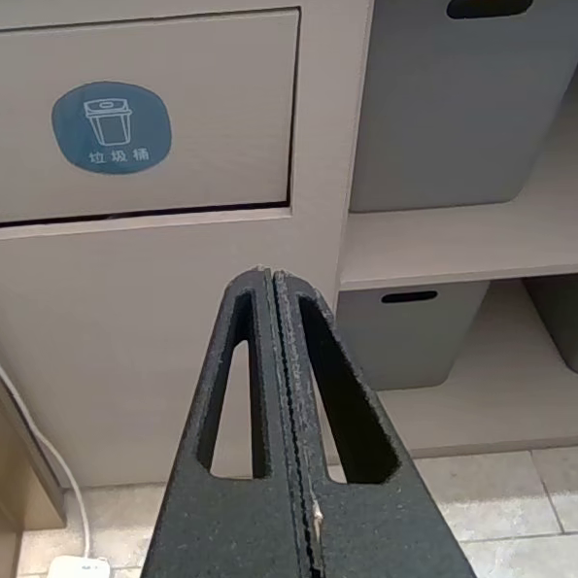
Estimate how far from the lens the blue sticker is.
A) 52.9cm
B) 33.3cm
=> A
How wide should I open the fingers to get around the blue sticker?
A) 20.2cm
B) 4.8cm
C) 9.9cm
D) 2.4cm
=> C
